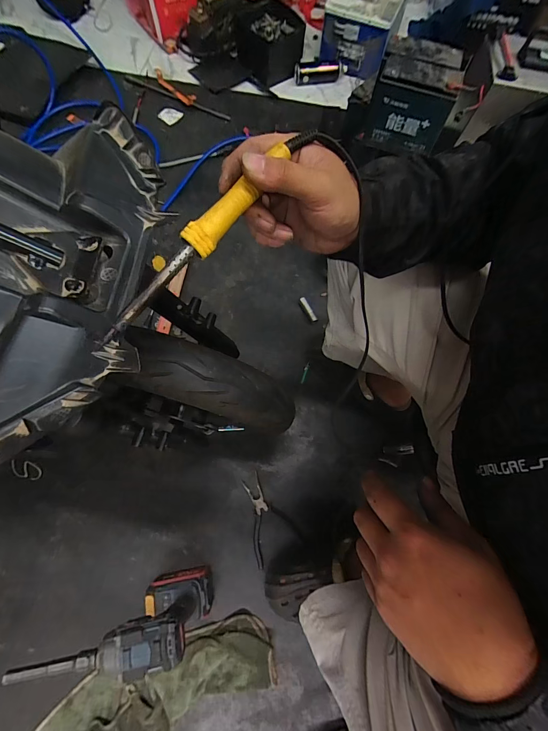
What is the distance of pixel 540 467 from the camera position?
0.209 m

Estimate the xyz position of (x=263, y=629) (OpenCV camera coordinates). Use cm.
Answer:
(-2.1, 54.2, 67.7)

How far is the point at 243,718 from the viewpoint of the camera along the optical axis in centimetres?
63.4

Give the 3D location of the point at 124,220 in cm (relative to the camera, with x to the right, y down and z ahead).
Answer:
(-12.6, -12.3, 27.9)

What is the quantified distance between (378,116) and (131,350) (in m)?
0.899

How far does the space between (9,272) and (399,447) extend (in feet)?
2.276

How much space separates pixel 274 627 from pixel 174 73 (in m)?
1.670

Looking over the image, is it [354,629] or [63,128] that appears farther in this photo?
[63,128]

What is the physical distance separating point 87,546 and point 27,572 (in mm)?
130

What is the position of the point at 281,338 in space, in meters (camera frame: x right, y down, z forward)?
(0.020, -0.073, 0.892)

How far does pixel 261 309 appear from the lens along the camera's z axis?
0.924 meters

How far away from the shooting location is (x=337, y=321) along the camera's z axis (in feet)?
2.098

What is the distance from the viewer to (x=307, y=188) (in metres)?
0.256

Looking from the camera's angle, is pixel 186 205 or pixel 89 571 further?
pixel 186 205

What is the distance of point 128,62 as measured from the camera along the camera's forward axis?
3.766ft

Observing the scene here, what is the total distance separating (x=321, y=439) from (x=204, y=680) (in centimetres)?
52.2

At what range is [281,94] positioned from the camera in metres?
1.160

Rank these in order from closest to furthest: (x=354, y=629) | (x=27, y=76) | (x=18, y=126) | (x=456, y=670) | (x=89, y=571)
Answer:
(x=456, y=670), (x=354, y=629), (x=89, y=571), (x=18, y=126), (x=27, y=76)

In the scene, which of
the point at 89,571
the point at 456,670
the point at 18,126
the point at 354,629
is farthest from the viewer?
the point at 18,126

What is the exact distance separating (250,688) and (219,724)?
3.21 inches

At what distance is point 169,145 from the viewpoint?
1.083m

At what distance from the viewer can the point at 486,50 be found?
0.829 meters

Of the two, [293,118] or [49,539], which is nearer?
[49,539]
